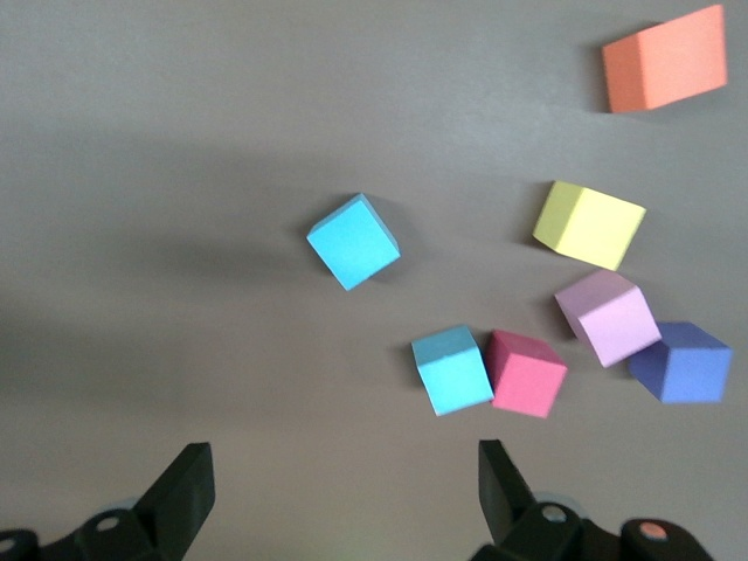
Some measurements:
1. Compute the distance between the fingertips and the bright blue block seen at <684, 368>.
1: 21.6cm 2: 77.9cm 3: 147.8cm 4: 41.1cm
4
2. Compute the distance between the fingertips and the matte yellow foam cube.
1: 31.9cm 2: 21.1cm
1
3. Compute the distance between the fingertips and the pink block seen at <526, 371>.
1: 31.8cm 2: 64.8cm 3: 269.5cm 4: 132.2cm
1
